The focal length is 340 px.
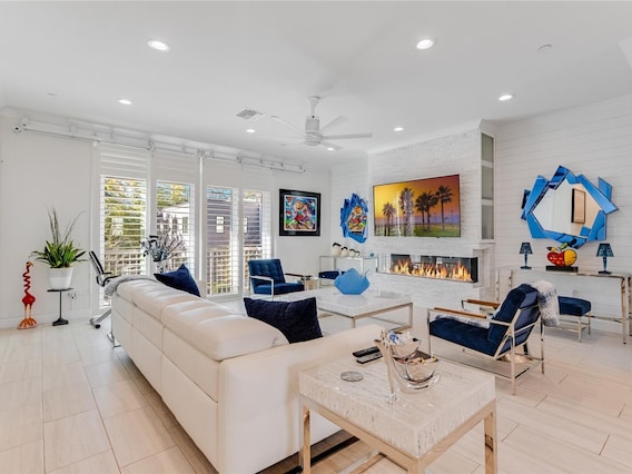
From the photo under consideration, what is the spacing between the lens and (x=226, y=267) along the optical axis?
6358mm

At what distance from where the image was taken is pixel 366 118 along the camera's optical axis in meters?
4.72

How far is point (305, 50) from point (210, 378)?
108 inches

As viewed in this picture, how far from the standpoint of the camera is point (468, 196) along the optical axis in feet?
16.8

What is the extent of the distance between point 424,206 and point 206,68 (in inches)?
154

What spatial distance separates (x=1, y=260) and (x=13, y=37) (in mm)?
2982

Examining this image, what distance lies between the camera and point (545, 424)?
2.25 metres

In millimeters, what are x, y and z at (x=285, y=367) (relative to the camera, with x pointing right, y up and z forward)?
(-153, -648, 1670)

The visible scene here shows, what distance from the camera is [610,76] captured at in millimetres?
3589

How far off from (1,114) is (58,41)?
2432mm

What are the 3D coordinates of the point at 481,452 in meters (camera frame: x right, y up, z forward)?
(0.96, -1.25, 1.97)

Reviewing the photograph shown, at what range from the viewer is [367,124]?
4.96 m

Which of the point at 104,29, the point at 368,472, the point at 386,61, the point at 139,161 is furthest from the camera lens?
the point at 139,161

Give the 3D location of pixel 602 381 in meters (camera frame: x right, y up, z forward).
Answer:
(2.45, -1.23, 2.91)

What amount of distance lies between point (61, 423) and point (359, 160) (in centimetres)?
641

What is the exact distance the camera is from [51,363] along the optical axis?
127 inches

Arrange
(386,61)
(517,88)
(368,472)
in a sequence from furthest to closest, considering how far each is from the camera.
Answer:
(517,88), (386,61), (368,472)

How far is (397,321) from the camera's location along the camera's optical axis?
15.9 feet

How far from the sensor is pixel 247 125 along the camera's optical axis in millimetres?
4986

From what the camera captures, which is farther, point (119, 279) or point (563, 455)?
point (119, 279)

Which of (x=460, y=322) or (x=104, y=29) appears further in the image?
(x=460, y=322)

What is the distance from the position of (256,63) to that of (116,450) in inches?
127

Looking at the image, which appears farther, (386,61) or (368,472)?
(386,61)
